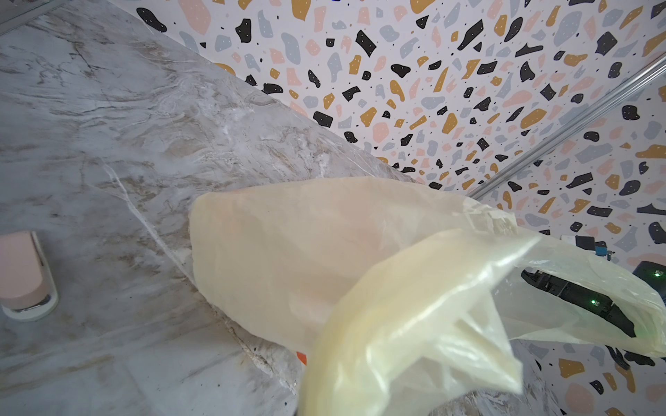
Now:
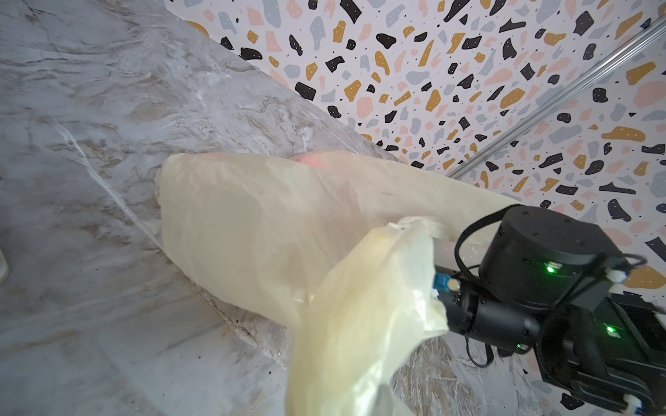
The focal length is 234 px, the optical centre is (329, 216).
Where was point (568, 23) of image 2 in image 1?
[589, 44]
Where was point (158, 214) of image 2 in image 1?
[186, 244]
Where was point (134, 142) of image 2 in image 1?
[168, 177]
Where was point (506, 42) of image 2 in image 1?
[523, 66]
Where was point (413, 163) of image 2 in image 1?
[431, 184]
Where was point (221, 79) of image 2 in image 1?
[245, 114]
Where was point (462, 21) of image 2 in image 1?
[476, 48]
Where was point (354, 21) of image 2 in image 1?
[369, 54]
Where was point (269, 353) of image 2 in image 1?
[285, 383]
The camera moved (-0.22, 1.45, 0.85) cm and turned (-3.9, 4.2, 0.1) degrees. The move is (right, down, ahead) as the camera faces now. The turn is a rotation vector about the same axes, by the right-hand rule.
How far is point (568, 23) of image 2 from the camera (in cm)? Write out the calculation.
Same point in image 1: (589, 44)
Lens distortion: small, but non-square pixels can throw off triangulation
Estimated depth ≈ 57.0 cm
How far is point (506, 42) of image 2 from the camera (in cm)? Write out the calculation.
Same point in image 1: (523, 66)
Lens distortion: small, but non-square pixels can throw off triangulation
Estimated depth ≈ 58.7 cm
